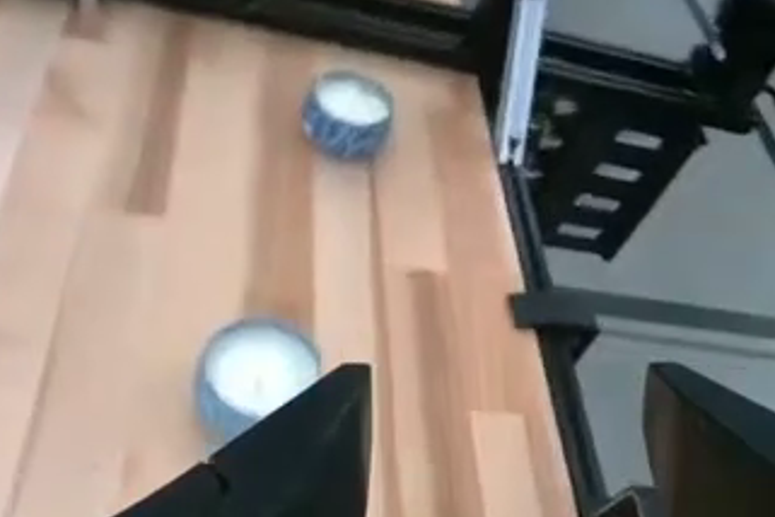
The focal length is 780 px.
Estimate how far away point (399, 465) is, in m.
0.42
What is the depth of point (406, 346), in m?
0.48
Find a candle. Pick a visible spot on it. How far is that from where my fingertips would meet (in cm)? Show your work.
Where the fingertips would meet: pixel (515, 405), depth ≈ 11.0 cm
Candle: pixel (257, 373), depth ≈ 39.7 cm
Forward = object depth - fingertip depth = 39.7 - 11.0 = 28.7 cm
Right of the fingertips ≈ -10.4 cm
Down from the fingertips ≈ 3.4 cm
Straight-line distance = sqrt(forward^2 + right^2 + down^2) = sqrt(28.7^2 + (-10.4)^2 + 3.4^2) = 30.7 cm
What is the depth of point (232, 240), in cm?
49.0
